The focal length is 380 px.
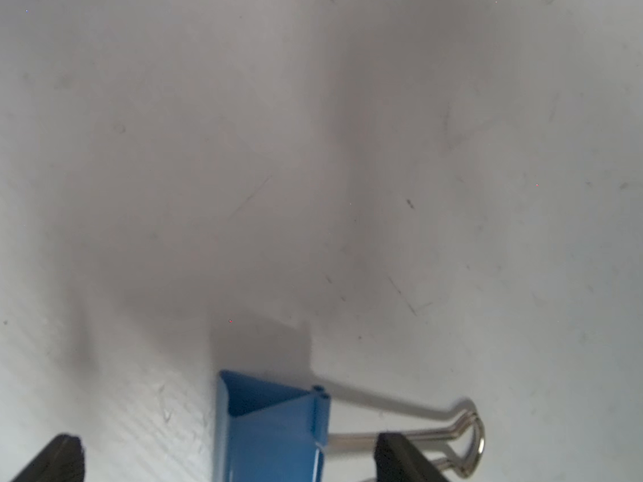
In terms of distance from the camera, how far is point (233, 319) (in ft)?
0.383

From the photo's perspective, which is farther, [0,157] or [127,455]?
[127,455]

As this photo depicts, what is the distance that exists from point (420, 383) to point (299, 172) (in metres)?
0.080

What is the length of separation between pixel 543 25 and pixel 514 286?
79 millimetres

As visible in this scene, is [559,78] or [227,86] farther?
[559,78]

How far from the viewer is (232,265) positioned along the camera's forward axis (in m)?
0.114

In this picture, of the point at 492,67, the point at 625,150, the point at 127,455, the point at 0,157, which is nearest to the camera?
the point at 0,157

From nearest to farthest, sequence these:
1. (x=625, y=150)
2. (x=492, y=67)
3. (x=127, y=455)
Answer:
(x=127, y=455)
(x=492, y=67)
(x=625, y=150)

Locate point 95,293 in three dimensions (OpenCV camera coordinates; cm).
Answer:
(-6.5, 1.5, 10.0)

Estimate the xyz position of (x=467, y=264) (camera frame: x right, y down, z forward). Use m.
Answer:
(0.046, 0.007, 0.143)

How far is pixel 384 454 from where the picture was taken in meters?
0.100

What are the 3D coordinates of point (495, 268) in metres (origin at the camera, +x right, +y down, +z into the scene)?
(0.055, 0.008, 0.147)

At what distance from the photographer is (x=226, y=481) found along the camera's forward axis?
0.101 meters

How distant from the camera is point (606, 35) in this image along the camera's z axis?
148 millimetres

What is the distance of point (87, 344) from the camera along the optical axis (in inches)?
3.99

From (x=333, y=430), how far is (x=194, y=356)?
54 millimetres

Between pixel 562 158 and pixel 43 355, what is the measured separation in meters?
0.174

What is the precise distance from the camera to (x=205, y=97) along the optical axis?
0.104 metres

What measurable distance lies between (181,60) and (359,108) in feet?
0.177

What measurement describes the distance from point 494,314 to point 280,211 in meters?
0.083

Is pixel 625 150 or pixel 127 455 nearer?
pixel 127 455

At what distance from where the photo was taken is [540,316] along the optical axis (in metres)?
0.156

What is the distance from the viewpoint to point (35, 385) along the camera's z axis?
0.097 meters
